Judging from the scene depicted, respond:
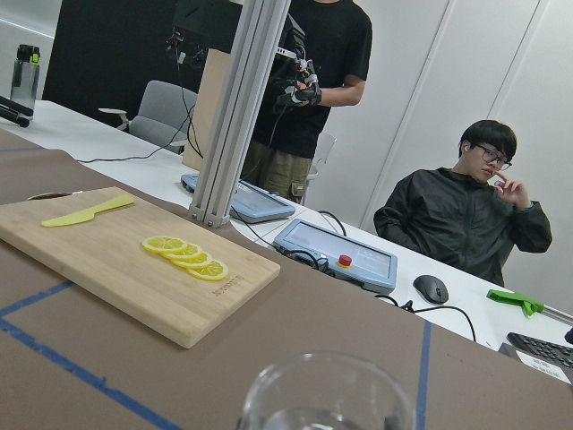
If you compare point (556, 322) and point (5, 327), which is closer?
point (5, 327)

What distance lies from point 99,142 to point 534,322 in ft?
4.58

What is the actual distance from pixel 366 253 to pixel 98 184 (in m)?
0.66

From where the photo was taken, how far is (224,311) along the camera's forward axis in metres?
0.47

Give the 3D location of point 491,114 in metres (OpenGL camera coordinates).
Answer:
(1.120, 0.547, -2.278)

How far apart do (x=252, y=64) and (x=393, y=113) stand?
77.18 inches

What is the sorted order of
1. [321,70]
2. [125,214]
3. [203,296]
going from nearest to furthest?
[203,296] → [125,214] → [321,70]

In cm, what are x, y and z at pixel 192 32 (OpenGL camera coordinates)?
(-34.2, 65.3, -149.4)

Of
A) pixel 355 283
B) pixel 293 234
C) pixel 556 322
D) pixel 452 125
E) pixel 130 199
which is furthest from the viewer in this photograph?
pixel 452 125

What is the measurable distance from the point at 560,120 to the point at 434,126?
63.4 centimetres

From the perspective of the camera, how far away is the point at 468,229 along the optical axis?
1624 millimetres

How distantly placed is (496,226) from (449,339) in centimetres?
120.3

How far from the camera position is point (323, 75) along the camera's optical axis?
5.521ft

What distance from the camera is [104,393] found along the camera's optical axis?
0.34m

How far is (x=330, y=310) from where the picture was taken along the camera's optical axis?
583 mm

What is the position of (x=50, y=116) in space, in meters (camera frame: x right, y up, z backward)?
(-0.862, 0.355, -1.503)

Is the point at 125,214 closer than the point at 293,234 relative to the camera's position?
Yes

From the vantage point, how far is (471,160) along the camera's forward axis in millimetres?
1711

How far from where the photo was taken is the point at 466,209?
166.2 cm

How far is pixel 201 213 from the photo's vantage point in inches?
28.05

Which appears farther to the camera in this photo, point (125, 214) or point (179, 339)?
point (125, 214)

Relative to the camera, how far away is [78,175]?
2.497 ft

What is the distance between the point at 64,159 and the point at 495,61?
2.22 metres
